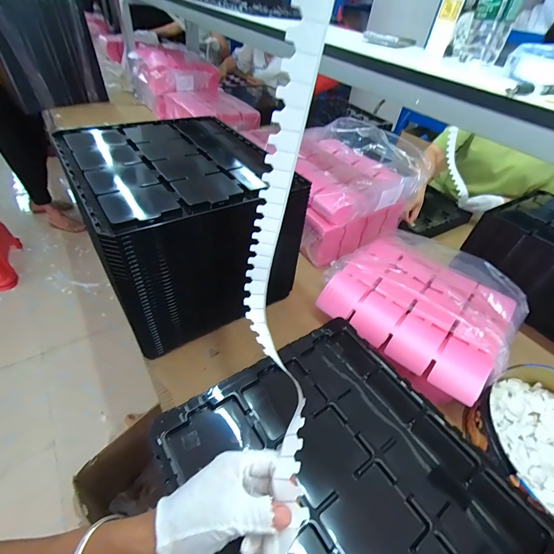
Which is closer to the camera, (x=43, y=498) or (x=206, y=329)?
(x=206, y=329)

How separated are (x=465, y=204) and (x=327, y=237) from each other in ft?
1.951

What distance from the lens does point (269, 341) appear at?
40.1cm

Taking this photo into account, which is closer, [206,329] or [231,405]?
[231,405]

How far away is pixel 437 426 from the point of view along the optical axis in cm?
41.1

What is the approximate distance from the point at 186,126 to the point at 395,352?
63.4cm

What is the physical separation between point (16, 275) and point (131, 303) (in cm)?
148.1

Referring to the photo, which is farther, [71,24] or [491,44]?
[71,24]

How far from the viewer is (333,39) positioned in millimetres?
647

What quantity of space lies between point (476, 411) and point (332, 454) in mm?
280

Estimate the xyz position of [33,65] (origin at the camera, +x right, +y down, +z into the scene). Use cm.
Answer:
(-100.5, -87.2, 125.3)

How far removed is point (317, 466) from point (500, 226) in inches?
26.87

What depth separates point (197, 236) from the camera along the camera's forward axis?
47.1cm

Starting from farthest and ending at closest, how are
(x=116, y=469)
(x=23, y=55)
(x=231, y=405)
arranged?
(x=23, y=55) > (x=116, y=469) > (x=231, y=405)

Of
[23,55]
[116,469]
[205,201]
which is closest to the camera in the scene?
[205,201]

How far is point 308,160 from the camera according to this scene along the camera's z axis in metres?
0.836

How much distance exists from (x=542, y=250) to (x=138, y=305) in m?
0.828

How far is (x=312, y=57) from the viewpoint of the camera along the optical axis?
242mm

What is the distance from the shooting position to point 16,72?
3.921 feet

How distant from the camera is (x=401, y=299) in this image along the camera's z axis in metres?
0.609

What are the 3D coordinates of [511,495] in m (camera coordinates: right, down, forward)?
(0.273, 0.255, 0.354)

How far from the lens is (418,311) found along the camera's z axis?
23.31 inches

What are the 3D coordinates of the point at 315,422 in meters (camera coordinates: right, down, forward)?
(0.051, 0.196, 0.408)
